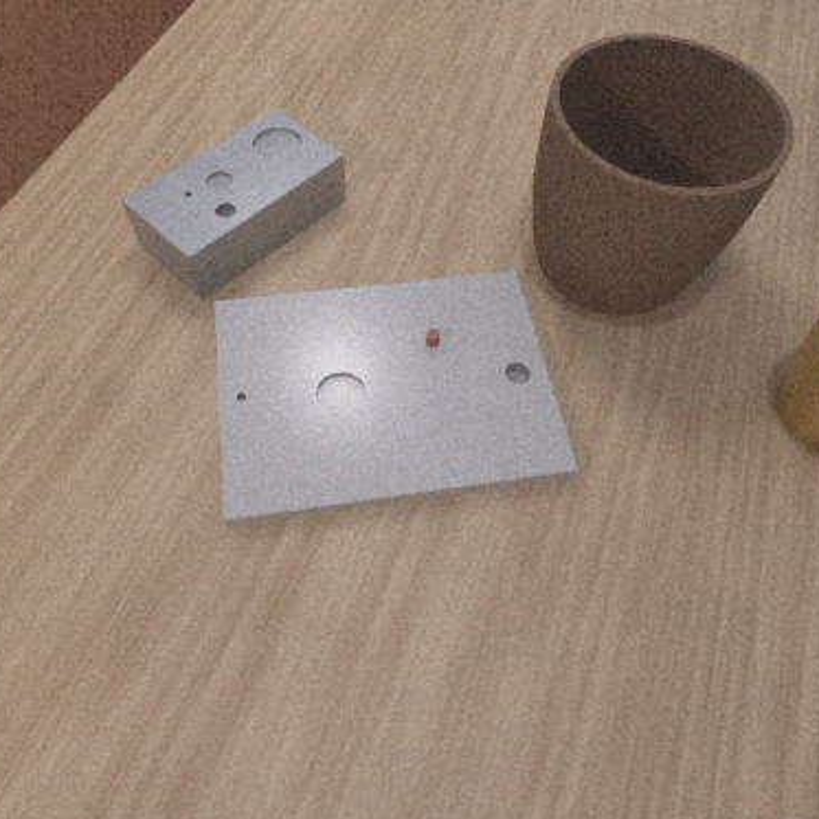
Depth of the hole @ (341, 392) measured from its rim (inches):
0.2 in
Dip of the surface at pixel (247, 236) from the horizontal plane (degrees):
89 deg
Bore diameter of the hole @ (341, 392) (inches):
1.1 in
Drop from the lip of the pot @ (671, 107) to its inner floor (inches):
4.1 in
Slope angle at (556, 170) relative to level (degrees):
88 deg
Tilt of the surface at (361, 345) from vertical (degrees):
90 deg
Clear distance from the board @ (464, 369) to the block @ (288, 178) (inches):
0.5 in
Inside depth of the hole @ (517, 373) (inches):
0.3 in
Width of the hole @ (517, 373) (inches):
0.6 in
